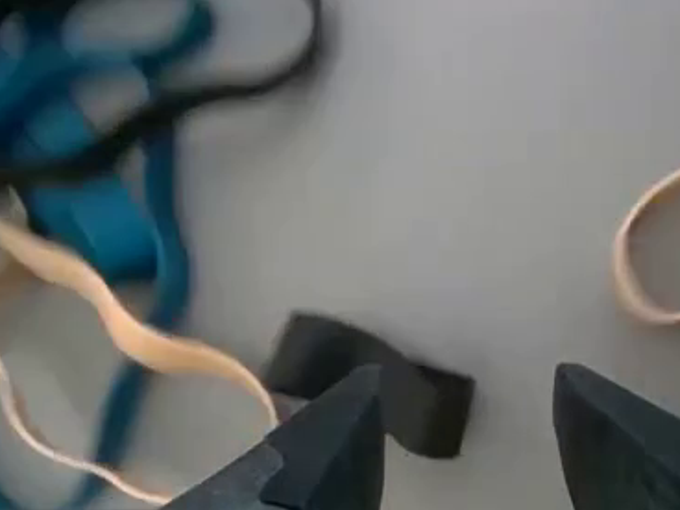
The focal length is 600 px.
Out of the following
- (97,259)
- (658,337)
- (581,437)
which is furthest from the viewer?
(97,259)

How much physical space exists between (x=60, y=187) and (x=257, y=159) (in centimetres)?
5.5

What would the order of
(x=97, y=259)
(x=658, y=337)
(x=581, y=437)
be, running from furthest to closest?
(x=97, y=259), (x=658, y=337), (x=581, y=437)

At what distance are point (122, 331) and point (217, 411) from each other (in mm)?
34

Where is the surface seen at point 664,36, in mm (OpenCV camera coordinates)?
(90, -61, 159)

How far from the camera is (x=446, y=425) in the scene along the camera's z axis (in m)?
0.15

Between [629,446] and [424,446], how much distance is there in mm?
78

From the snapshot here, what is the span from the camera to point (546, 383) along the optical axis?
0.503 feet

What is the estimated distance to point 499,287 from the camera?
16.1cm

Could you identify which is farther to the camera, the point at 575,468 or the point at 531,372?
the point at 531,372

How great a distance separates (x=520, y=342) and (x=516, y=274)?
0.02 meters

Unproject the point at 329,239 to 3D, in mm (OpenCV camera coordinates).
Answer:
(-2, -4, 177)

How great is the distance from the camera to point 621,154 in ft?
0.52

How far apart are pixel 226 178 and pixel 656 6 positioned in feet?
0.44

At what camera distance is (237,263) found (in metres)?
0.18

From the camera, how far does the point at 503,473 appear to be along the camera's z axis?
153mm

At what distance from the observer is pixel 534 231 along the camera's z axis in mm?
160

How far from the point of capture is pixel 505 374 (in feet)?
0.51

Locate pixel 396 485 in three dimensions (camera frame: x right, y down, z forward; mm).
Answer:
(15, 63, 160)

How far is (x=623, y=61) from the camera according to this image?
0.528 feet

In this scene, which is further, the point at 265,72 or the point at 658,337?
the point at 265,72
